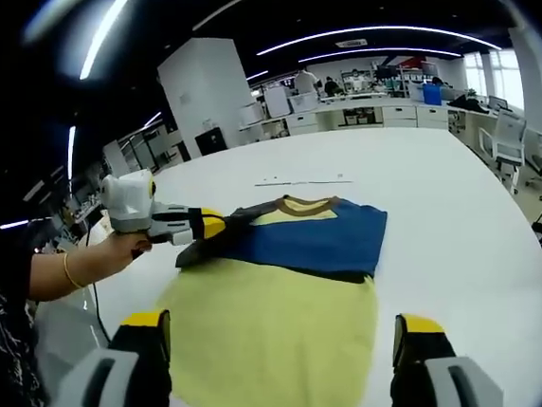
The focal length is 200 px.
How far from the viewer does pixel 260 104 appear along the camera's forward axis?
244.5 cm

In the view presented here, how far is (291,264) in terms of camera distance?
0.289 meters

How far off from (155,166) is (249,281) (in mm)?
6419

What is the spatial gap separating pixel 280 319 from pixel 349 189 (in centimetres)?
32.7

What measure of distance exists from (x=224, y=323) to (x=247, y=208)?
0.300 m

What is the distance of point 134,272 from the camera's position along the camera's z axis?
0.402 m

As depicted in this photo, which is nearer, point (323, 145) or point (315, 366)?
point (315, 366)

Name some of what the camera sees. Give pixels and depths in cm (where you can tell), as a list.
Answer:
- garment [278, 330]: 20.1 cm
- blue chest band [320, 235]
- bracelet [66, 272]
- chair [507, 136]
- brown collar [308, 205]: 42.1 cm
- white table [458, 226]

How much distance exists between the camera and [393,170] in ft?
1.494

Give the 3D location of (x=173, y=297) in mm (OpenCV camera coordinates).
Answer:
(-175, 162, 296)

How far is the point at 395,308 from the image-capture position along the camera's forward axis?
0.571 ft

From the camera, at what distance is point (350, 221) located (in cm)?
32.9

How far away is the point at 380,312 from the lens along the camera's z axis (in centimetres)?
17.9

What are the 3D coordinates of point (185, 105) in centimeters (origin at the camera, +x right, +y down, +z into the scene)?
(-135.4, -157.0, 269.1)

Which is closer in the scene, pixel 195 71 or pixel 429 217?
pixel 429 217

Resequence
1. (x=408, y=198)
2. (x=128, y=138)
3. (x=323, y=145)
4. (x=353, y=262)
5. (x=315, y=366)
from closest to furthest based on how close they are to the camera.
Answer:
(x=315, y=366) < (x=353, y=262) < (x=408, y=198) < (x=323, y=145) < (x=128, y=138)

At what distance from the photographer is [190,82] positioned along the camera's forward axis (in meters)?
2.455

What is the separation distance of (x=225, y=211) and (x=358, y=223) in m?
0.343
